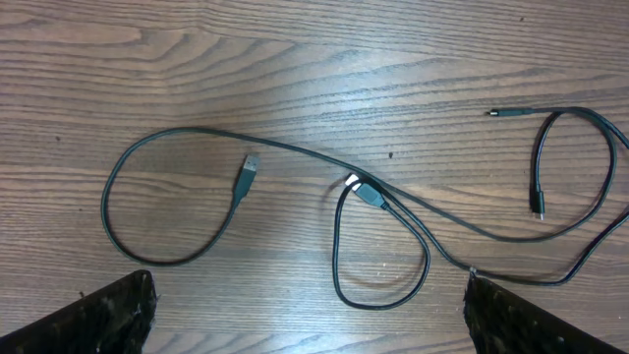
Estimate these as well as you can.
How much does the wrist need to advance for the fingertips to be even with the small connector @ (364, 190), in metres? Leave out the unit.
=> 0.196
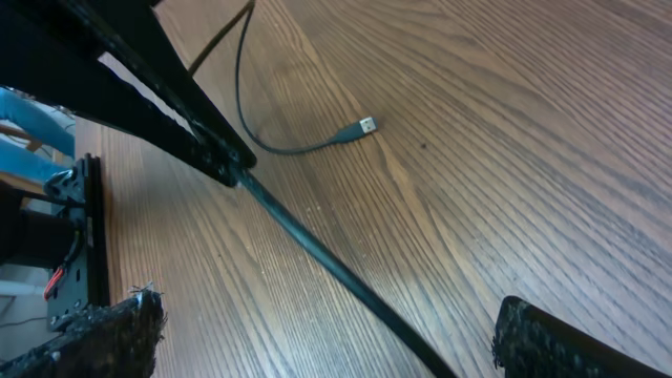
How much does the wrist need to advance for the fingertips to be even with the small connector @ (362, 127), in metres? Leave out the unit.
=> 0.247
